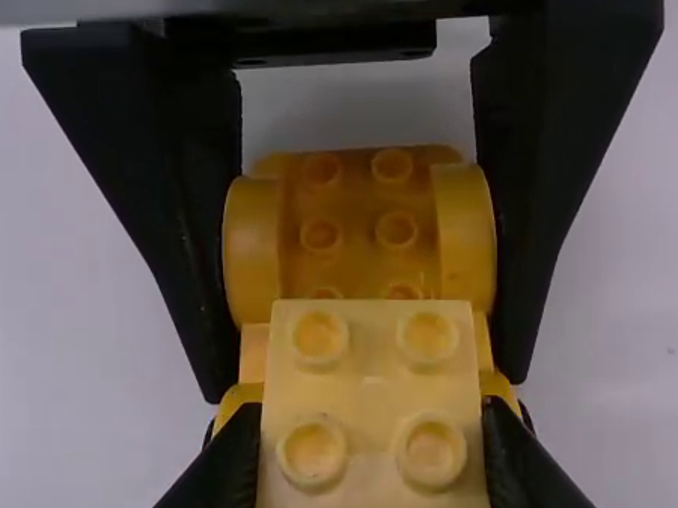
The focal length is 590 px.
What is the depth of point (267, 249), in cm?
11.9
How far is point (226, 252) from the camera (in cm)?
11.9
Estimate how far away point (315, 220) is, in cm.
12.7
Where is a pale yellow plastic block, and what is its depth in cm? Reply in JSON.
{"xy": [372, 466], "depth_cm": 8.3}
